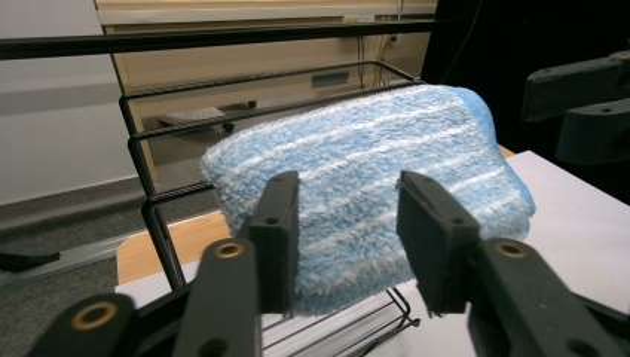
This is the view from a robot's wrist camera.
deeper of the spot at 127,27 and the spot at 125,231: the spot at 125,231
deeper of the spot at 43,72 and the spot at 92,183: the spot at 92,183
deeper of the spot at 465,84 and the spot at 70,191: the spot at 465,84
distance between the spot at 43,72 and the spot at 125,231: 59 cm
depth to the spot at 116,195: 134 cm
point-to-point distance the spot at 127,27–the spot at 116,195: 67 cm
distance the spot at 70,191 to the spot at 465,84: 174 cm
